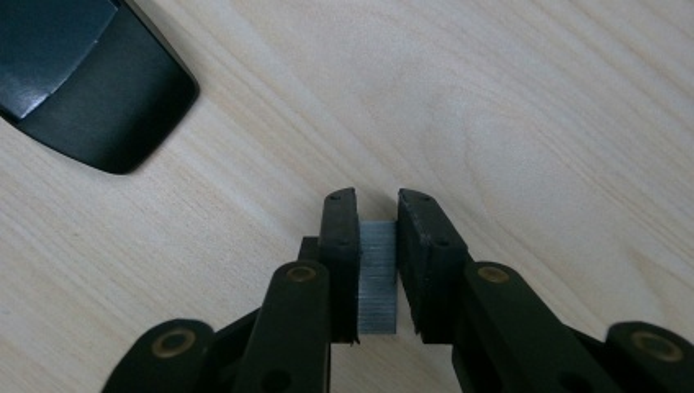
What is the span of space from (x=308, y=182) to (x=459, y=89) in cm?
5.7

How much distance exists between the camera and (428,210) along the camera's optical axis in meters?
0.08

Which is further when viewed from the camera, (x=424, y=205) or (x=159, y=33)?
(x=159, y=33)

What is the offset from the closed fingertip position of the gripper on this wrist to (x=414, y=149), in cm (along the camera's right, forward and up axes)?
(1.3, 0.2, 2.1)

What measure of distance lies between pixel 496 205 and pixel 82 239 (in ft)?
0.44

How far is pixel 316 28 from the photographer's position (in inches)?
4.45

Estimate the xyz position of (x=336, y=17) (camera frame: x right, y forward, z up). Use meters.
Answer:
(-0.003, 0.113, 0.057)

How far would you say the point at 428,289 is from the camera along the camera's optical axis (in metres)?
0.07

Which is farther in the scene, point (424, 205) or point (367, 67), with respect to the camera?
point (367, 67)

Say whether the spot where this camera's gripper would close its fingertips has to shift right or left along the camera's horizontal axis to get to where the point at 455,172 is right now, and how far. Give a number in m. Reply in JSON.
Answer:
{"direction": "right", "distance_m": 0.026}

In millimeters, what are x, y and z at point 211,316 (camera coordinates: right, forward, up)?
(-44, 116, -40)

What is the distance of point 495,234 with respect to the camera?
0.12 m

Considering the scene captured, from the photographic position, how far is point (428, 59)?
0.11m

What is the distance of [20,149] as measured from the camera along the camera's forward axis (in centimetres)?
11.4

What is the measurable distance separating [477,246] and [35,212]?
5.67 inches

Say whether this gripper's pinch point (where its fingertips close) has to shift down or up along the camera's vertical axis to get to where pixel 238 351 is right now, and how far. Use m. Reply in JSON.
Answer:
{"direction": "down", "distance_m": 0.021}

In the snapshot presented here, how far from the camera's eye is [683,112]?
114mm

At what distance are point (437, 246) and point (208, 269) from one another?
0.261ft

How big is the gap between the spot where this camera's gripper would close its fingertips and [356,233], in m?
0.04

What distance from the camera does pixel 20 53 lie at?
9.8cm

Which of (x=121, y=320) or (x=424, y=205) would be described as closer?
(x=424, y=205)

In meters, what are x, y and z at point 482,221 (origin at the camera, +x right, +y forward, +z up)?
(0.044, 0.115, -0.008)

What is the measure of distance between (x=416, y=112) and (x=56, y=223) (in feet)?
0.40

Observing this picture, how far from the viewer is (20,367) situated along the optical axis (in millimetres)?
117

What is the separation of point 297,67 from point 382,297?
75mm
